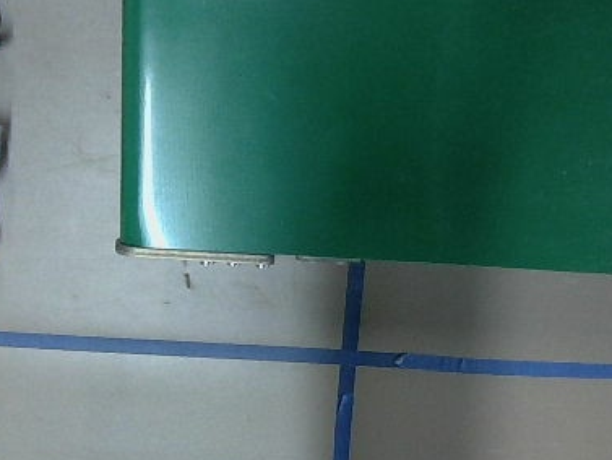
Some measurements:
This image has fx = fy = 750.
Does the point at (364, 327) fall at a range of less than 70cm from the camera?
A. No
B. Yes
B

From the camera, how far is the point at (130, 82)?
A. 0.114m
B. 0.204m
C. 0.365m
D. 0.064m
C

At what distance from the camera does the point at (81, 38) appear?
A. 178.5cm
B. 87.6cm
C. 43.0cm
C

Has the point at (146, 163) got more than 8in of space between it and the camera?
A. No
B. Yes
B

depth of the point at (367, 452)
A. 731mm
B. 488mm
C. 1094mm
B

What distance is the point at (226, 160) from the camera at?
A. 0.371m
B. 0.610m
A

